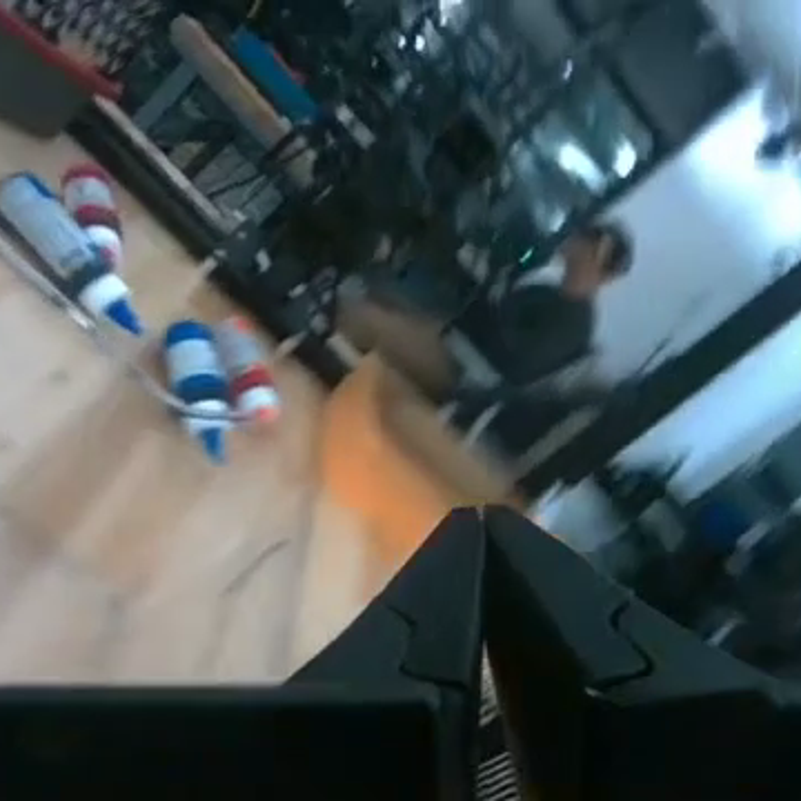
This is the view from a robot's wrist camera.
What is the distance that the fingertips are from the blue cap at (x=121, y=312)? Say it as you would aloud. four hundred twenty-six millimetres
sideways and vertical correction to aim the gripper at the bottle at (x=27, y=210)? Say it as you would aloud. two hundred fifty-seven millimetres left / nineteen millimetres up
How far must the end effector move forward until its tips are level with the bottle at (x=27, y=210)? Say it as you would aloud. three hundred sixty-four millimetres
